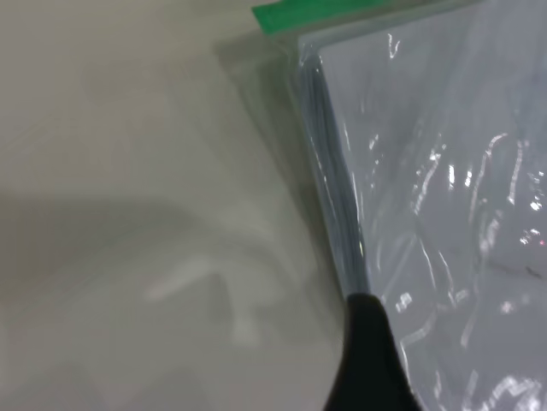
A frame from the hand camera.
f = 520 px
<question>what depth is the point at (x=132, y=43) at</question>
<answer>~0.20 metres</answer>
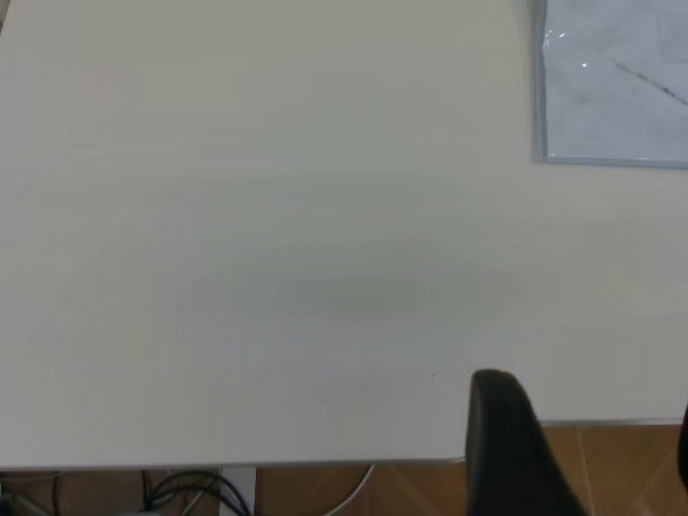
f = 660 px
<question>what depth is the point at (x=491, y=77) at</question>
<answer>~0.58 metres</answer>
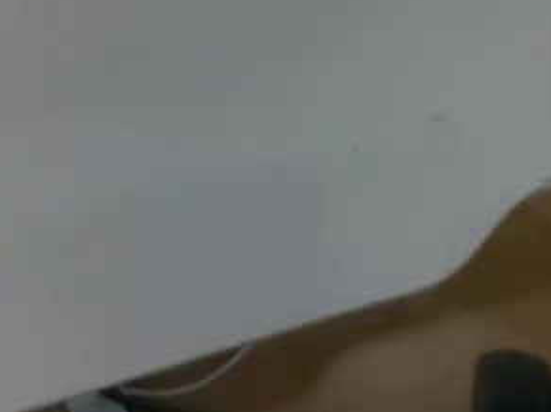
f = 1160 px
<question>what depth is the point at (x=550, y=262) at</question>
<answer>~1.29 metres</answer>
